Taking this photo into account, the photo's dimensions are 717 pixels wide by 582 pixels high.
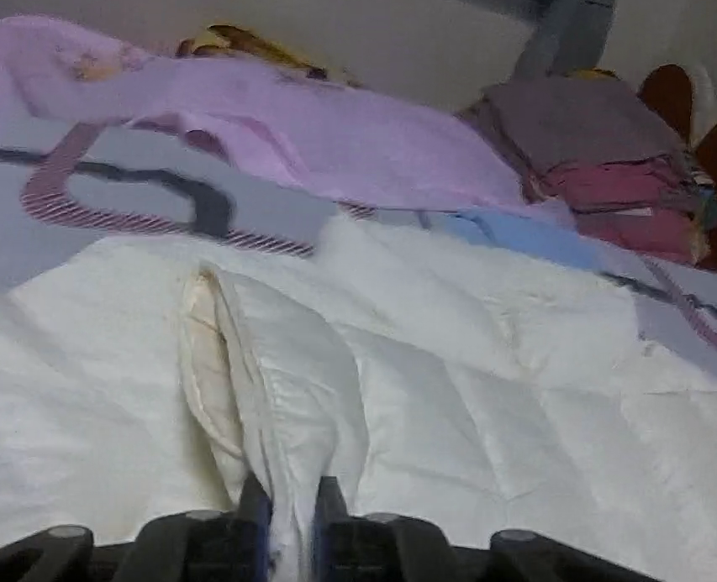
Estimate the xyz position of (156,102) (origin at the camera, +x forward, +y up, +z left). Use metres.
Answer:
(0.684, 0.224, 0.231)

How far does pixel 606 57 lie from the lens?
6.158ft

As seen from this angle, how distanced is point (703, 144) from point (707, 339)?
1.37 m

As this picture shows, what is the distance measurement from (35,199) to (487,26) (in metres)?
1.74

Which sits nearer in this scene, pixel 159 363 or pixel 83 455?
pixel 83 455

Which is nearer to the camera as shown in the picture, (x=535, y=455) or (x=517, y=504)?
(x=517, y=504)

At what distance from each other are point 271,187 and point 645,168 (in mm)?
1220

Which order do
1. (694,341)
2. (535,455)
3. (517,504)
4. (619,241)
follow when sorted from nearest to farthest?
1. (517,504)
2. (535,455)
3. (694,341)
4. (619,241)

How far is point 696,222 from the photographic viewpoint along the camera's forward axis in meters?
1.45

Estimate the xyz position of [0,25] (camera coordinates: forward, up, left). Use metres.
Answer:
(0.896, 0.481, 0.608)

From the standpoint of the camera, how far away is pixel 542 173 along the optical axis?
142.8cm

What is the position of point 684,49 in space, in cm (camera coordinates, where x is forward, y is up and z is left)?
(177.0, 80.9, -109.1)

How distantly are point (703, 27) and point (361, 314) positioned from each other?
78.10 inches

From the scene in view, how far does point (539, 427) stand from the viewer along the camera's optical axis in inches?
11.67

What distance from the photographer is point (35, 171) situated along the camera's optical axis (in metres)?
0.40

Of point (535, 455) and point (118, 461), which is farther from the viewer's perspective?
point (535, 455)

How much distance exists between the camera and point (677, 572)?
235 mm

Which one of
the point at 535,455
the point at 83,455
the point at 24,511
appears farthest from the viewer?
the point at 535,455

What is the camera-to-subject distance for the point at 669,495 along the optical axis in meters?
0.28

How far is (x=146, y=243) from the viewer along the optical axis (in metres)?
0.30

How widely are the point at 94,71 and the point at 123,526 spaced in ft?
2.85

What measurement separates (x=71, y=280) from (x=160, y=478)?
114 mm

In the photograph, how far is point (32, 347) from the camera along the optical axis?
240 millimetres
